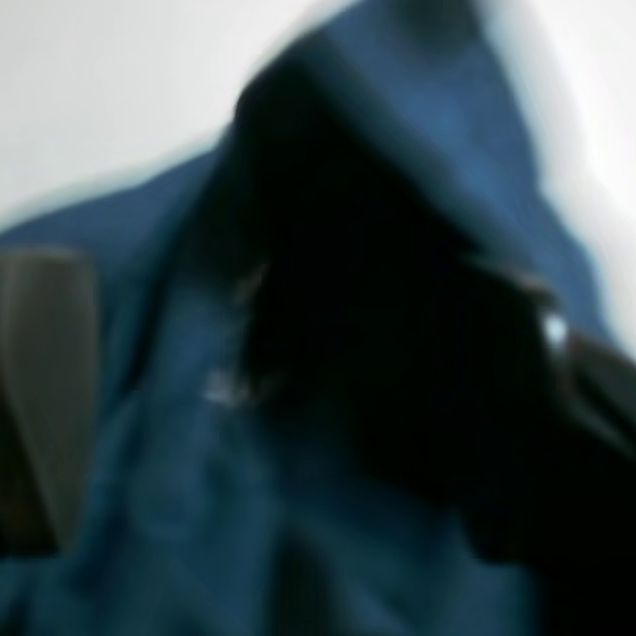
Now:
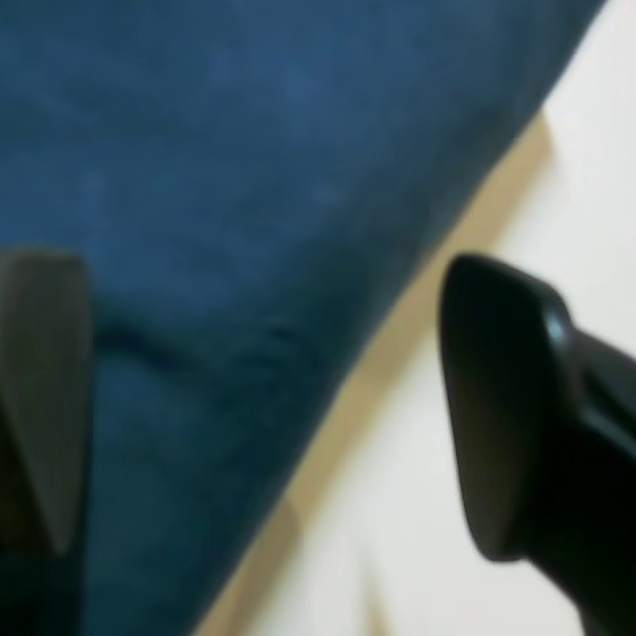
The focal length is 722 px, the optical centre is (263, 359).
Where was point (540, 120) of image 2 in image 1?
out of view
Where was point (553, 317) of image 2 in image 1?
on the gripper
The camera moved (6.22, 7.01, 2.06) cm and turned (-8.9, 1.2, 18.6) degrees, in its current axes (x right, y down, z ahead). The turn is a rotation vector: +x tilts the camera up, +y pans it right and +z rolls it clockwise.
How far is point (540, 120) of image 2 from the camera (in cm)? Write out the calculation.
Same point in image 1: out of view, so can't triangulate
Depth by eye ≈ 18.3 cm
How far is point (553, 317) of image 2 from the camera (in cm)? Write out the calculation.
Same point in image 1: it moves with the camera, so can't triangulate
Depth by eye ≈ 7.7 cm
